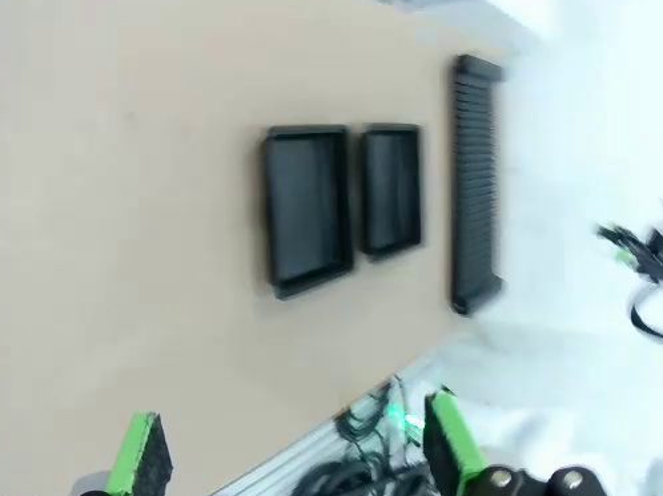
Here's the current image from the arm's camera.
Camera distance of point [112, 119] in metres? Round it. Just the number.
0.4
how far point [563, 133] from point [499, 313]
Measure in metres. Round it. Just the number.
0.9
Please identify which of point [589, 134] and point [392, 138] is nearest the camera.
point [392, 138]
Depth of point [499, 313] from the viewer in metres? Round it. Just the number.
2.1
If you measured from the camera, would point [76, 446] or point [563, 133] be closer?
point [76, 446]
Find the distance between point [545, 341] and the camera. Measure in metres. Round it. Just the number.
2.0
